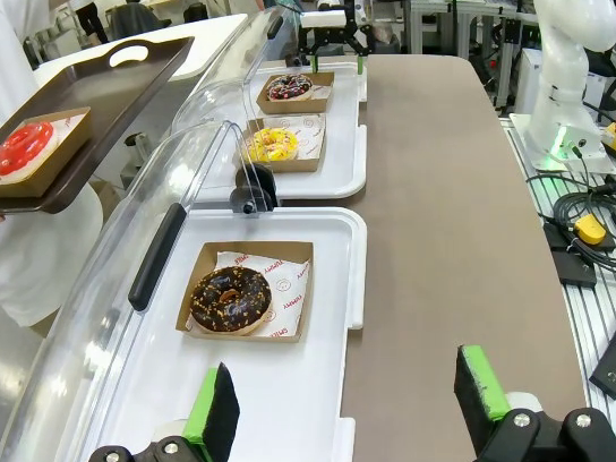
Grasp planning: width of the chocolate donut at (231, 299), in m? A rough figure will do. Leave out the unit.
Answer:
0.09
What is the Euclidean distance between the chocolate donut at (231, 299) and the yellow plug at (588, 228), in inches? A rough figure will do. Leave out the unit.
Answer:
25
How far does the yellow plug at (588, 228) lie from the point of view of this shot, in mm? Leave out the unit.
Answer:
633
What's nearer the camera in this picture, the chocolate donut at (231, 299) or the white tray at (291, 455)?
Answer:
white tray
